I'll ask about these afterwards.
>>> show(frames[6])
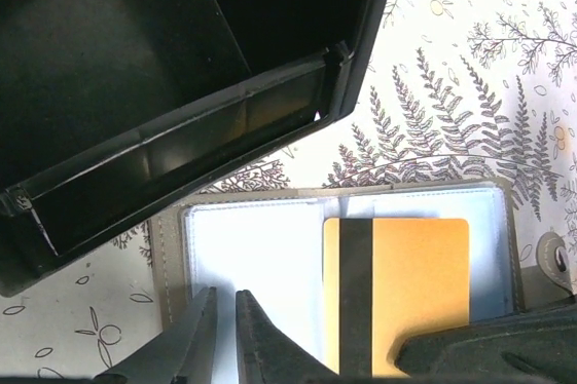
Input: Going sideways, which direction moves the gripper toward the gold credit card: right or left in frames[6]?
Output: Right
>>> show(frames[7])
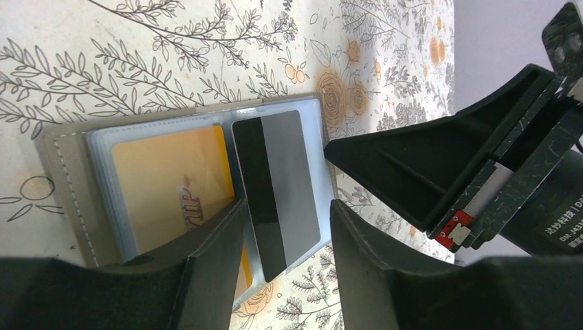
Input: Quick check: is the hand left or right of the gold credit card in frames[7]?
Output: Right
